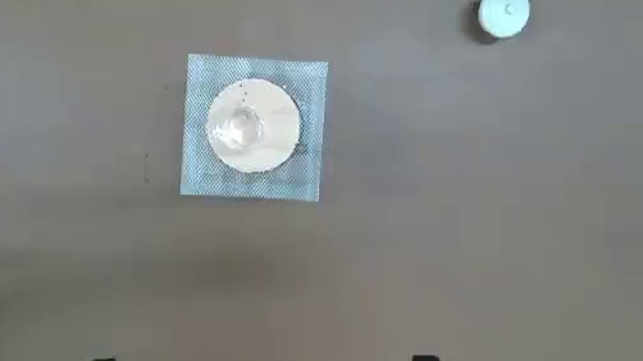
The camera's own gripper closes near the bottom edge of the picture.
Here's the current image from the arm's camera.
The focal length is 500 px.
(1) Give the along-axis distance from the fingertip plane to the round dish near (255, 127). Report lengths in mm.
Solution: Looking down the gripper's axis, the fingertips are behind the round dish near (255, 127) by 290 millimeters.
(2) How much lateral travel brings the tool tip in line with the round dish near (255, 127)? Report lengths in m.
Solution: Lining my fingers up with the round dish near (255, 127) takes a sideways move of 0.029 meters left.
